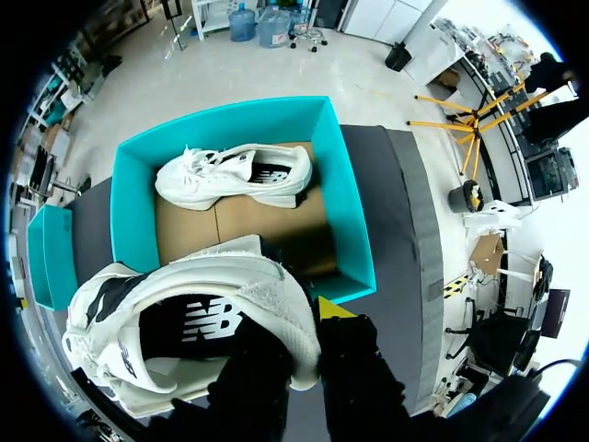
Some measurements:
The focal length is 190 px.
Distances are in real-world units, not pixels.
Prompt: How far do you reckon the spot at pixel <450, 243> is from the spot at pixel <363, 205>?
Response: approx. 1.466 meters

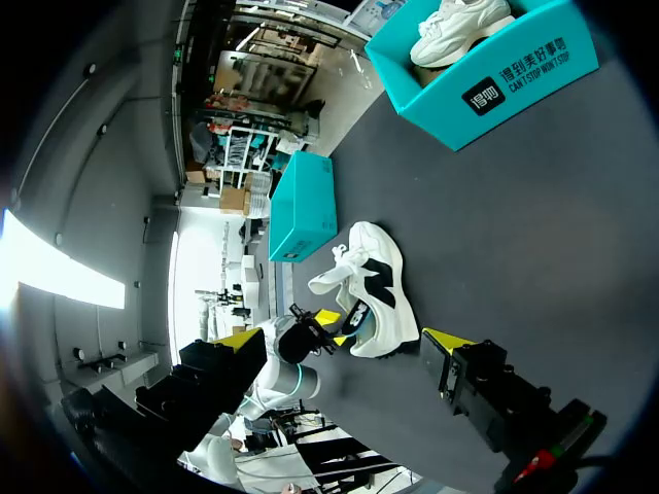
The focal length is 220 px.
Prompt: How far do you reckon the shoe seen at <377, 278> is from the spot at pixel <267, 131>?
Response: approx. 3.421 meters

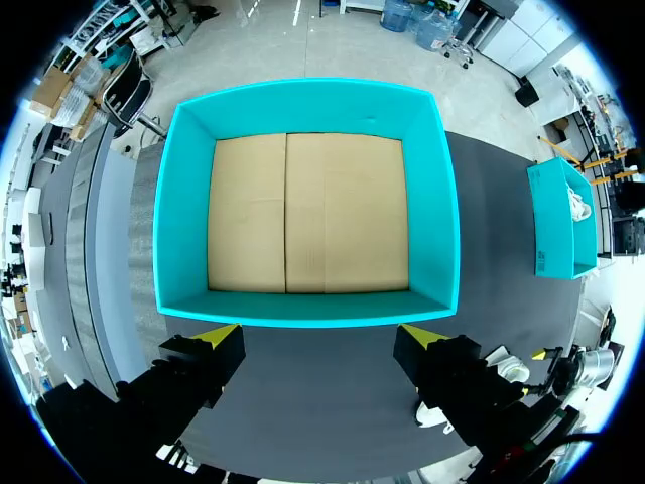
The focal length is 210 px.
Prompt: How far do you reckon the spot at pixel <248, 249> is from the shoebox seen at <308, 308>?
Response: approx. 0.152 meters

